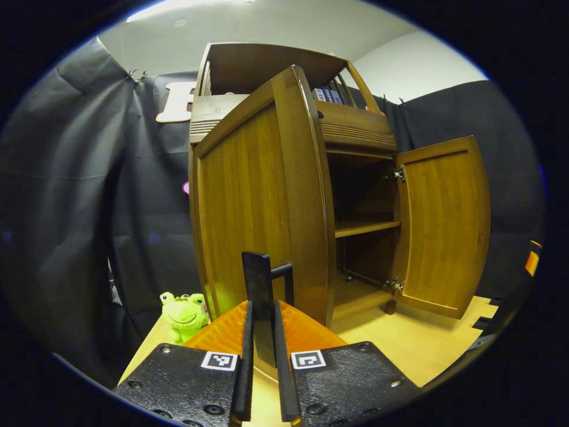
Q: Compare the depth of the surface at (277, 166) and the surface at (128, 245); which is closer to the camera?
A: the surface at (277, 166)
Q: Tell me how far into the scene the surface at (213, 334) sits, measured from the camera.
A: 78 mm
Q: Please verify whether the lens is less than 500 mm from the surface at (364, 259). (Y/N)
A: N
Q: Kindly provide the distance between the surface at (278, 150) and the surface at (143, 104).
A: 934 mm
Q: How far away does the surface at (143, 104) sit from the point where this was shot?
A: 565 mm
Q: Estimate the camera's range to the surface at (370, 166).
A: 608 mm
